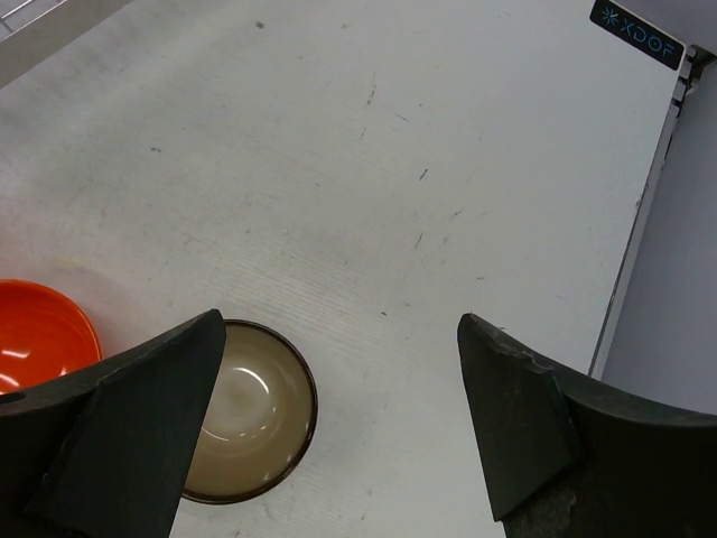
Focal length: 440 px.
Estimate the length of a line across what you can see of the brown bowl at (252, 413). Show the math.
Actual size ~ 10.5 cm
Edge pixels: (238, 501), (279, 335)
Size in the image = sqrt((279 - 238)**2 + (501 - 335)**2) = 171 px
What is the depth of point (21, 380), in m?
0.286
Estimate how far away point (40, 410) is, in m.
0.067
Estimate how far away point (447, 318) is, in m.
0.370
